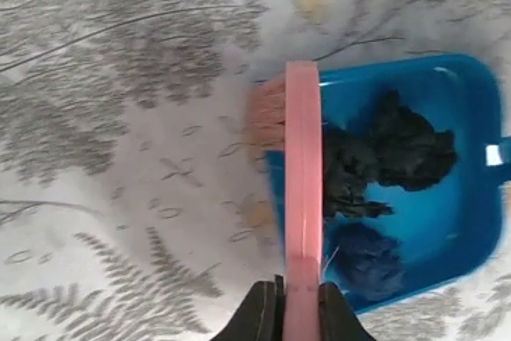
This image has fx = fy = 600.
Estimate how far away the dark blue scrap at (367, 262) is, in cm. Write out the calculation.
Actual span ~ 3.5 cm
Endpoints: (367, 225), (367, 298)
Span in the image = 298 - 225 = 73 px
Distance from the camera = focal length * actual span / span in the image = 600 * 3.5 / 73 = 28.8 cm
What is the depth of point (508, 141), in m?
0.293
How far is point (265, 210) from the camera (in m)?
0.275
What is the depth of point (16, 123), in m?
0.213
